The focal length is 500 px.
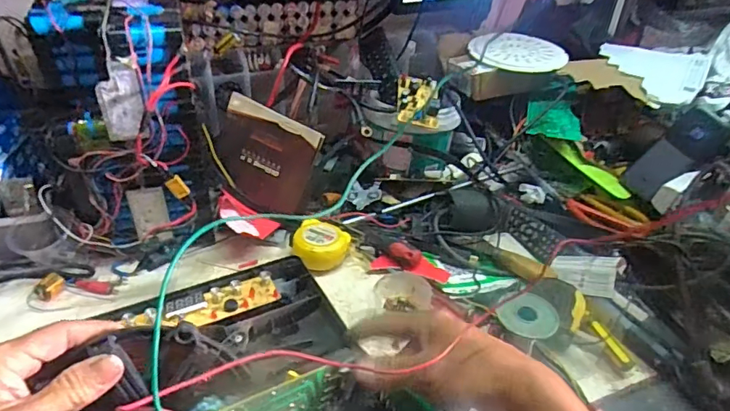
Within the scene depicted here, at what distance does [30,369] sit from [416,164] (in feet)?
1.756

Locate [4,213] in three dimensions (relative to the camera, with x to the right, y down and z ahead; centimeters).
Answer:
(-42.5, 0.9, 59.4)

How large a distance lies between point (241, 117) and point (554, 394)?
20.02 inches

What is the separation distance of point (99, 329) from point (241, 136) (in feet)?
1.241

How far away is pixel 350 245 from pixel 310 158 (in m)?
0.125

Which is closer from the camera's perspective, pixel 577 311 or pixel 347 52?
pixel 577 311

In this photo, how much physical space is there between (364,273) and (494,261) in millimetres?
168

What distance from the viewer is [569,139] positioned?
26.56 inches

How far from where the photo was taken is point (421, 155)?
746 mm

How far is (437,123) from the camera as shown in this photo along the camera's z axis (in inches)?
27.05

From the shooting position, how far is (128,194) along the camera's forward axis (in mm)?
581

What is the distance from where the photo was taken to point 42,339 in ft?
1.074

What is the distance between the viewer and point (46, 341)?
1.077 feet

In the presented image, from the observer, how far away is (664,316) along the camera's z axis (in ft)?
1.814

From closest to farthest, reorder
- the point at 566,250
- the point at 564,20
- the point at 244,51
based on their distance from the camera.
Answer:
the point at 566,250, the point at 244,51, the point at 564,20

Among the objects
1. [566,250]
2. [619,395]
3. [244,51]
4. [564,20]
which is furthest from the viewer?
[564,20]

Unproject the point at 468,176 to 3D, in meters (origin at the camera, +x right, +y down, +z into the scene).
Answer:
(0.148, -0.041, 0.719)

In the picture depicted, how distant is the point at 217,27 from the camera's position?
68.0cm

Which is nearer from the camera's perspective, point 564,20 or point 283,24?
point 283,24

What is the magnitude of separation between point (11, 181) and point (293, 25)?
1.323ft

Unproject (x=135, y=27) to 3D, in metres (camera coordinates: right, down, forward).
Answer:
(-0.224, -0.173, 0.491)

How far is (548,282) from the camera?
1.842 feet

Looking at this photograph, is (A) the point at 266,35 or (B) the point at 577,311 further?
(A) the point at 266,35
